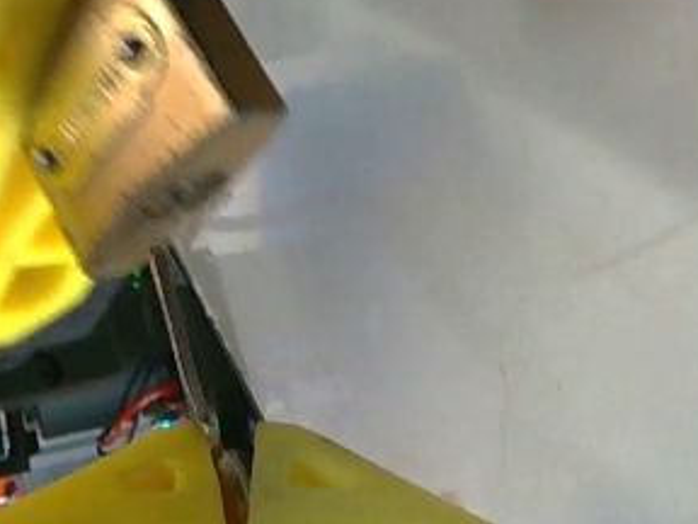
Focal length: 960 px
Please tell me the depth of the key at [233, 483] as seen from the camera. -> Close to 3.2 in.
Please tell me the depth of the padlock at [141, 103] as seen from the camera. -> Close to 3.5 in.
Please tell me the depth of pixel [665, 452] as seen from the camera. -> Close to 4.1 in.
Please tell me the depth of pixel [245, 238] as seen from the camera. -> Close to 10.5 in.
Please tell me the depth of pixel [187, 141] as seen from the camera. -> Close to 3.5 in.
Please tell me the depth of pixel [342, 57] as seen from the camera. -> Close to 6.5 in.
Range to pixel [621, 20]? -> About 3.6 in from the camera.
From the camera, how far is pixel [422, 202]? -> It's 5.8 in away.
